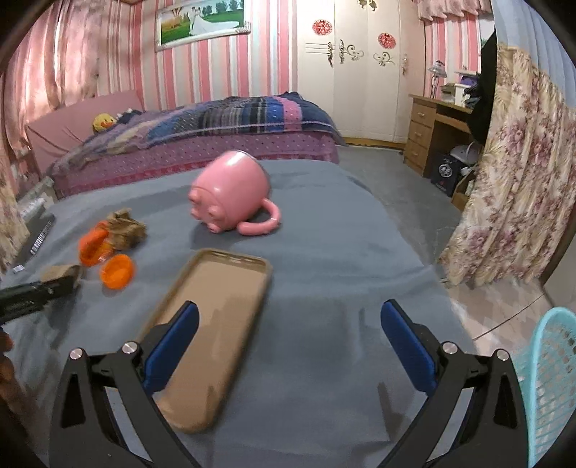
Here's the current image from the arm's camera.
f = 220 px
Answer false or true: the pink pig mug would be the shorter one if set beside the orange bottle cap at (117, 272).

false

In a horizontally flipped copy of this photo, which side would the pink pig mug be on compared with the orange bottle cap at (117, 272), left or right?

left

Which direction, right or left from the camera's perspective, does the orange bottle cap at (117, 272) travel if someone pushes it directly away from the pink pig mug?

left

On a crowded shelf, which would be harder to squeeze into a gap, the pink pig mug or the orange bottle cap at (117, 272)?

the pink pig mug

